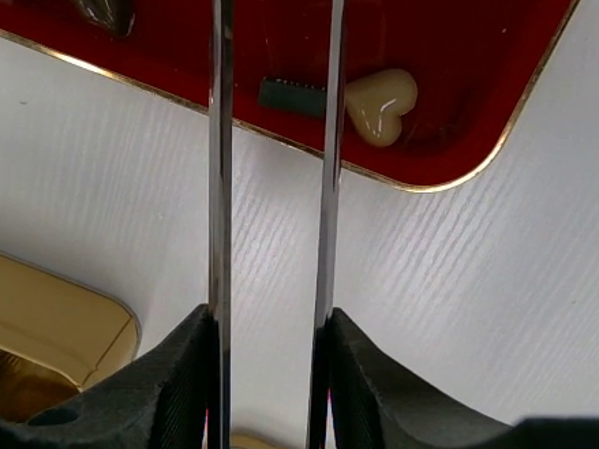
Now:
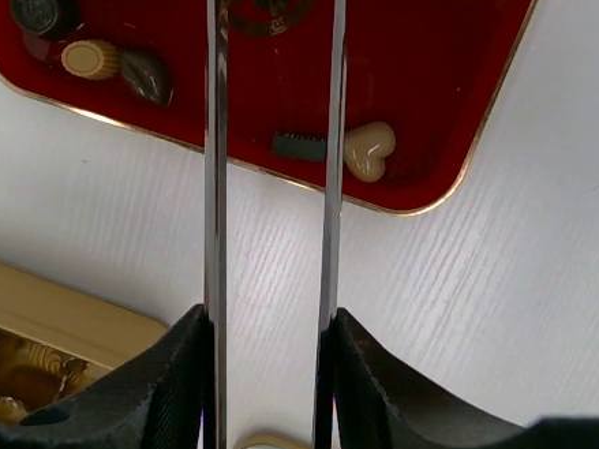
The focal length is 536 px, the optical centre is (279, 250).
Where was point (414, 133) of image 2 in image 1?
[441, 85]
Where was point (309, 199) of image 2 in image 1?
[303, 165]
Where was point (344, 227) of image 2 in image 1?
[344, 202]
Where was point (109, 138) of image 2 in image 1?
[53, 75]
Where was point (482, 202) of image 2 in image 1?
[518, 178]
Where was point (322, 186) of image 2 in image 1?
[320, 152]
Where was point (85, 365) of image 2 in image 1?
[21, 357]
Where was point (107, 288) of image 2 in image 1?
[54, 261]
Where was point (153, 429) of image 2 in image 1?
on the gripper
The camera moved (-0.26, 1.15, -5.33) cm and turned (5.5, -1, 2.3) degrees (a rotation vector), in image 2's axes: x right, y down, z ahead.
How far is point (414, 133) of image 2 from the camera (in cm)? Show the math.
Match in image 1: (441, 85)
Lens distortion: small
With the camera's turn undone = (441, 85) rotated by (-5.5, 1, -2.3) degrees = (441, 133)
Shift in x = 441 - 414 = 27 px
Pixels from centre = 441 - 279 = 162 px
Depth = (focal length * move right - pixels from centre * move ahead) / shift = (536 * (-0.26) - 162 * (-5.33)) / 27 = (-139.36 - (-863.46)) / 27 = 724.1 / 27 = 26.8 cm
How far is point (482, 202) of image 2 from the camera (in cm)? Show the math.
Match in image 1: (518, 178)
Lens distortion: small
With the camera's turn undone = (518, 178) rotated by (-5.5, 1, -2.3) degrees = (525, 220)
Shift in x = 525 - 482 = 43 px
Pixels from centre = 525 - 279 = 246 px
Depth = (focal length * move right - pixels from centre * move ahead) / shift = (536 * (-0.26) - 246 * (-5.33)) / 43 = (-139.36 - (-1311.18)) / 43 = 1171.82 / 43 = 27.3 cm
